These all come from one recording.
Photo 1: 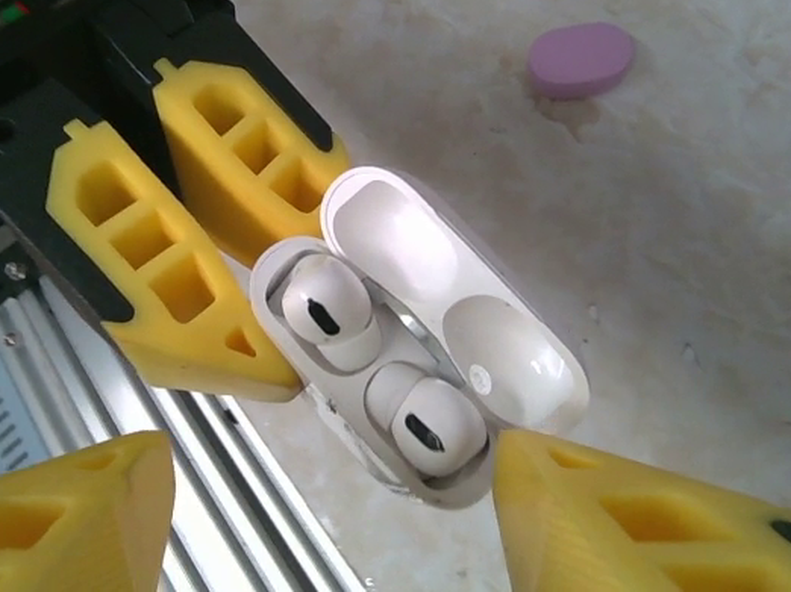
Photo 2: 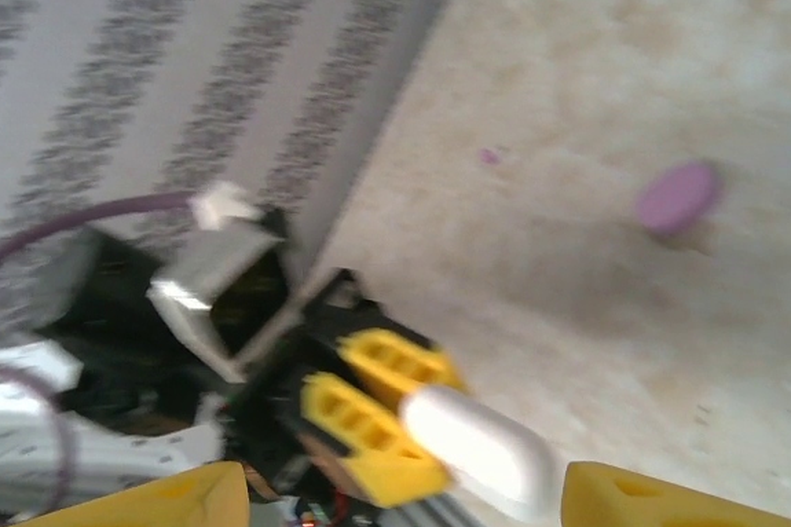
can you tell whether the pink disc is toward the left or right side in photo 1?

Right

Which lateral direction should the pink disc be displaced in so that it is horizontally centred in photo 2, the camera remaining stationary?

Left

